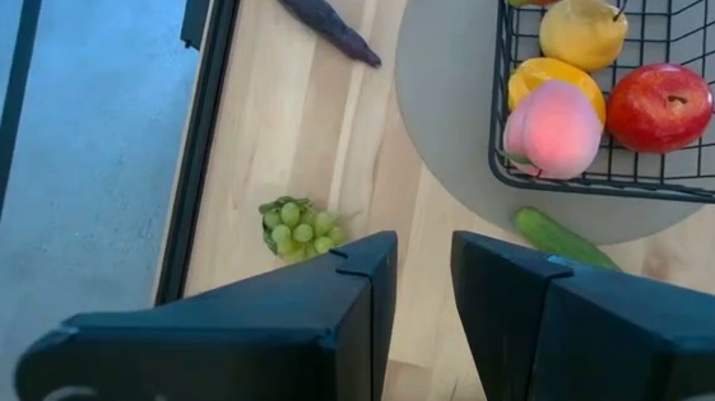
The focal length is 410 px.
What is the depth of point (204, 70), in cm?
46.5
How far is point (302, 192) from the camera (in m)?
0.46
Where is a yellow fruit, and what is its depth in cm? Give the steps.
Location: (584, 24)
Edge pixels: (545, 15), (623, 43)
Span in the image = √((623 − 545)² + (43 − 15)²) = 83 px
Actual span ≈ 7.5 cm
Depth = focal length × actual span ÷ span in the image = 410 × 7.5 ÷ 83 = 37.0 cm
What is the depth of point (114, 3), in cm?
144.0
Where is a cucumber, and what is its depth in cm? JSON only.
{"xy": [551, 237], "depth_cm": 39.3}
